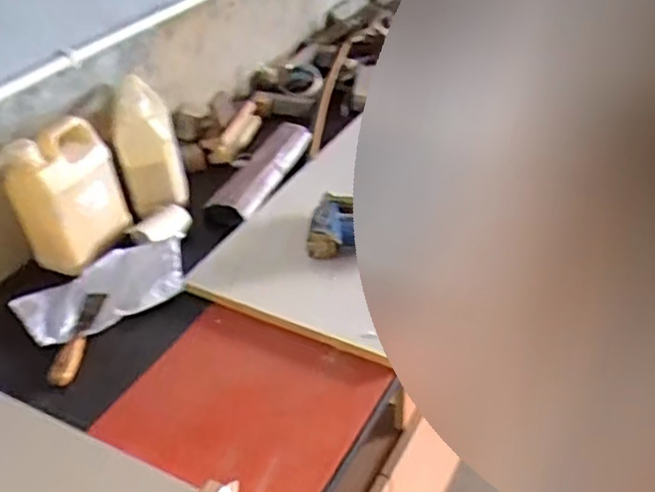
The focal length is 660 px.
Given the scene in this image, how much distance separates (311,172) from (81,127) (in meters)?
0.441

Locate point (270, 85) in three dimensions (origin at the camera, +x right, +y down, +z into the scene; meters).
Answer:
(-0.141, -0.400, 1.654)

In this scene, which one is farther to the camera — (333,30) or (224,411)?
(333,30)

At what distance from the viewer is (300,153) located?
4.481ft

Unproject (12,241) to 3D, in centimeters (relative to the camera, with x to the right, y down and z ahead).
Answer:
(-49.8, -0.8, 107.0)

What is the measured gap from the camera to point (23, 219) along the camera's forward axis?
1053mm

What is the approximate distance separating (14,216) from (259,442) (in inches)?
21.53

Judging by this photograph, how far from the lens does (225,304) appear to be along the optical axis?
3.378 feet

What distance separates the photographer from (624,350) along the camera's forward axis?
83.6cm

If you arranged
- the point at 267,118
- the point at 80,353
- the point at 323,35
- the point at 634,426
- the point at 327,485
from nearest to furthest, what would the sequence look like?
1. the point at 327,485
2. the point at 634,426
3. the point at 80,353
4. the point at 267,118
5. the point at 323,35

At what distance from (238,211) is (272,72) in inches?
23.68

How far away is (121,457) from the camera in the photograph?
0.799 metres

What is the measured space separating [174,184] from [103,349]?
0.333m

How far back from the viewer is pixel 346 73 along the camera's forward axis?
1732mm

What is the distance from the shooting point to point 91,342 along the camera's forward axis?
99.3cm

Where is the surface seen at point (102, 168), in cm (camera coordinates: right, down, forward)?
(-37.8, -13.0, 112.8)

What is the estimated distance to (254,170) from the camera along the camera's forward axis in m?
1.267

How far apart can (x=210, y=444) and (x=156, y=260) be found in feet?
1.081

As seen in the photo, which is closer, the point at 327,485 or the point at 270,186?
the point at 327,485

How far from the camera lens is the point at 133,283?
1017 millimetres

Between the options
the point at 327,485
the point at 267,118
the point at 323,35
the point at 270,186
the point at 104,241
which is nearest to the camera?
the point at 327,485

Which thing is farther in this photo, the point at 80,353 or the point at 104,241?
the point at 104,241

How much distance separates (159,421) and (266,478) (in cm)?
16.8
